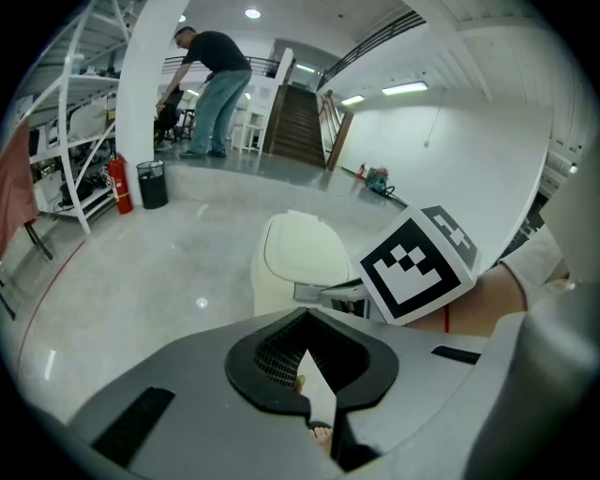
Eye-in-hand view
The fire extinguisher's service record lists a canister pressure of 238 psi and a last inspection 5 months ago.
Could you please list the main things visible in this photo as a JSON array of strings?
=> ["person in a dark shirt and jeans", "fire extinguisher", "black bin", "white bin with a lid", "metal shelving", "staircase", "cube with black-and-white markers", "railing", "ceiling lights"]
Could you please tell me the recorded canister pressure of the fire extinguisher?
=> The recorded canister pressure is 238 psi.
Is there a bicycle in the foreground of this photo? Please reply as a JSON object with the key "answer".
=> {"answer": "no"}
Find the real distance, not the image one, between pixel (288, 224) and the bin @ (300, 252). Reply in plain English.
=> The bin @ (300, 252) lies at a distance from pixel (288, 224) of about 108 millimeters.
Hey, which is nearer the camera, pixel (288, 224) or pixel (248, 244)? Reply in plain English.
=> Out of pixel (288, 224) and pixel (248, 244), closest to the camera is pixel (288, 224).
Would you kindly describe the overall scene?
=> This is a fisheye view of a bright indoor space with a pale, shiny floor, white walls and a raised area leading to a staircase. Someone in a dark shirt and jeans is bending over on the raised area, near shelving on the left. In the foreground are a grey device with a dark mesh opening, a pale lidded container and a cube with black-and-white markers.
